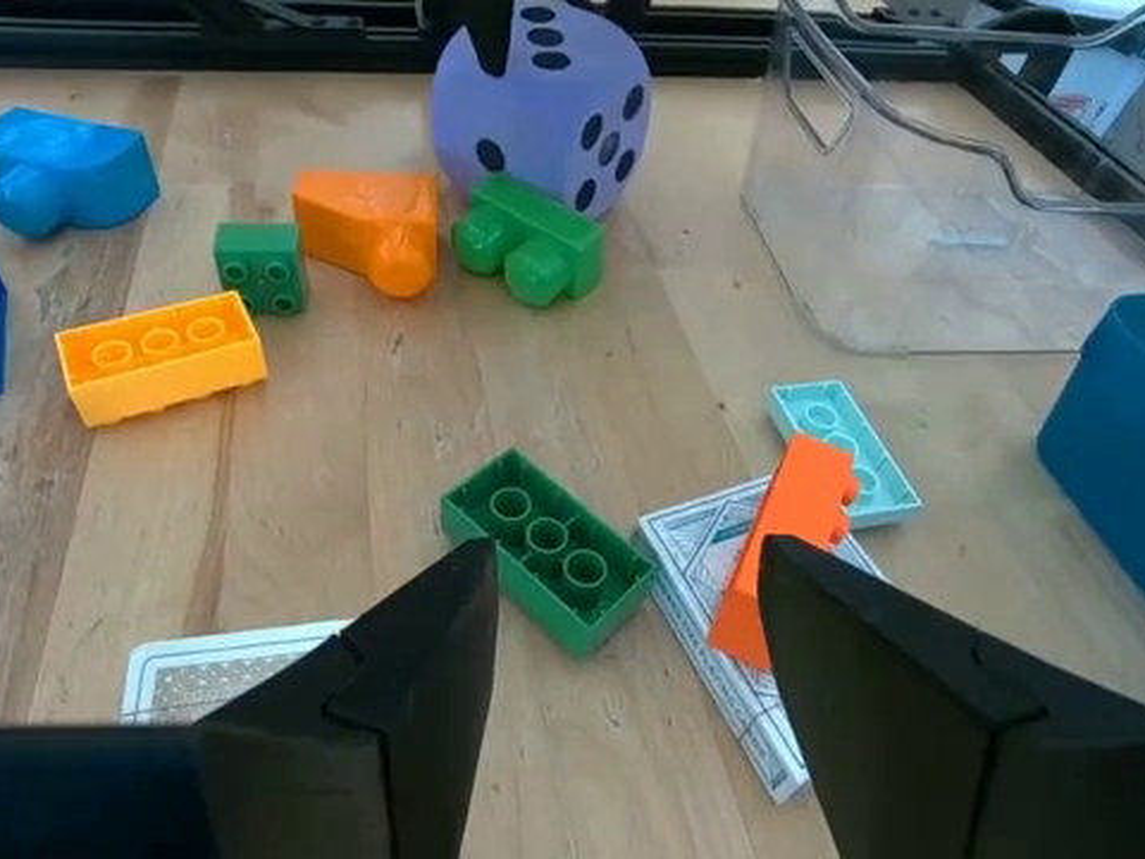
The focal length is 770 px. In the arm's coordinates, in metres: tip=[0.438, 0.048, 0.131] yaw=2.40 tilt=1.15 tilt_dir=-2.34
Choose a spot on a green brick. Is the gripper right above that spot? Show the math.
Green brick: at (509, 504)
Going straight down, the gripper lands at: (567, 855)
Error right in the picture: about -0.020 m
Error up in the picture: about 0.097 m
Picture right, in the arm's axes = (cos(yaw), sin(yaw)) = (cos(2.40), sin(2.40)) = (-0.737, 0.675)
Picture up, in the arm's axes = (-sin(yaw), cos(yaw)) = (-0.675, -0.737)
Move = error right * picture right + error up * picture up = -0.020 * (-0.737, 0.675) + 0.097 * (-0.675, -0.737) = (-0.051, -0.085) m
New position = tip + move = (0.438, 0.048) + (-0.051, -0.085) = (0.387, -0.037) m
Distance to move = sqrt((-0.051)^2 + (-0.085)^2) = 0.099 m
Lined up (within 0.02 m)? 0.099 >= 0.02, so no
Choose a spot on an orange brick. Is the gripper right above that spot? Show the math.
Orange brick: at (366, 213)
Going straight down, the gripper lands at: (567, 855)
Error right in the picture: about -0.087 m
Error up in the picture: about 0.231 m
Picture right, in the arm's axes = (cos(yaw), sin(yaw)) = (cos(2.40), sin(2.40)) = (-0.737, 0.675)
Picture up, in the arm's axes = (-sin(yaw), cos(yaw)) = (-0.675, -0.737)
Move = error right * picture right + error up * picture up = -0.087 * (-0.737, 0.675) + 0.231 * (-0.675, -0.737) = (-0.092, -0.229) m
New position = tip + move = (0.438, 0.048) + (-0.092, -0.229) = (0.346, -0.181) m
Distance to move = sqrt((-0.092)^2 + (-0.229)^2) = 0.247 m
Lined up (within 0.02 m)? 0.247 >= 0.02, so no
